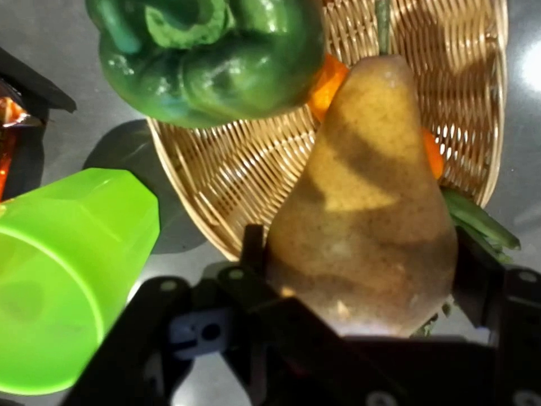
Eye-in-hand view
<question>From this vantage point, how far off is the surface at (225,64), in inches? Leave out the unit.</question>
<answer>5.1</answer>
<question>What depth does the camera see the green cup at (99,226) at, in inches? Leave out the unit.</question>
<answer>7.9</answer>
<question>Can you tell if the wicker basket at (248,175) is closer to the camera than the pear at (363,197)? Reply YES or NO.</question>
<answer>NO</answer>
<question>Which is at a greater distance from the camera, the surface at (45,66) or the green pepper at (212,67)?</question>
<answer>surface at (45,66)</answer>
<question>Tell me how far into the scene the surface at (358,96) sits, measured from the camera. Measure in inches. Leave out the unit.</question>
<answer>5.4</answer>
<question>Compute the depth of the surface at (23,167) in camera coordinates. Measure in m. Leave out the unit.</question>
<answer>0.278</answer>
